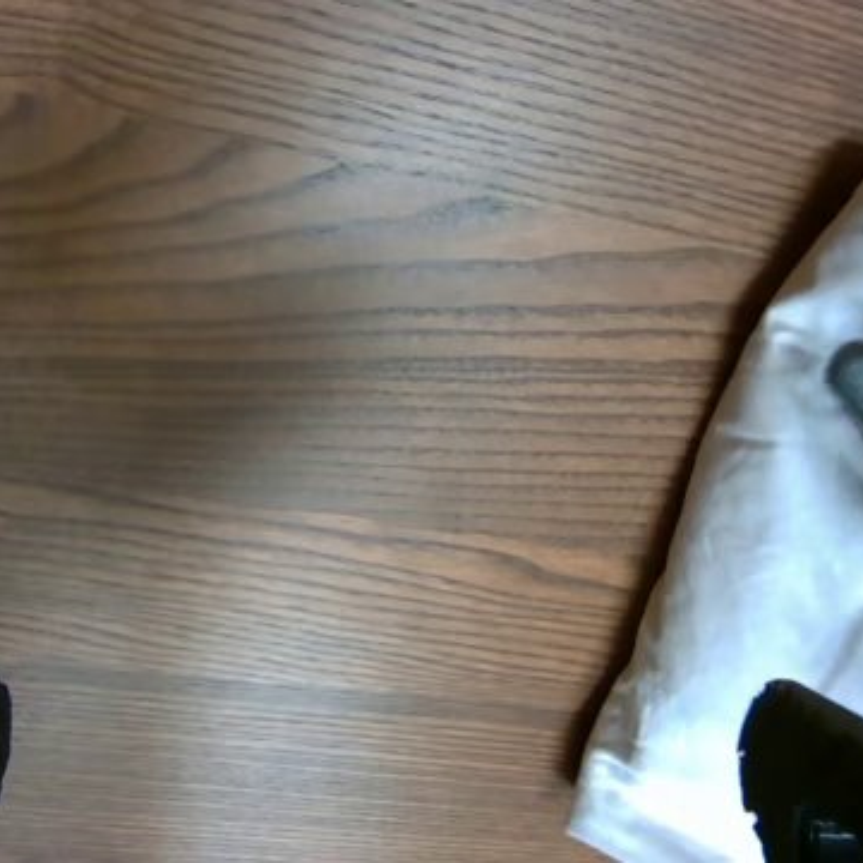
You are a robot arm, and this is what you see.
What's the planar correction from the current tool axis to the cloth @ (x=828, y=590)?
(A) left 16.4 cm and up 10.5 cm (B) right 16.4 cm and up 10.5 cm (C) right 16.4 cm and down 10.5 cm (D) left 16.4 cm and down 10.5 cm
C

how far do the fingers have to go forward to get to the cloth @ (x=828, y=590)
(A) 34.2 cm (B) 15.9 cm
B

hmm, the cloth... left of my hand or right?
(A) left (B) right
B

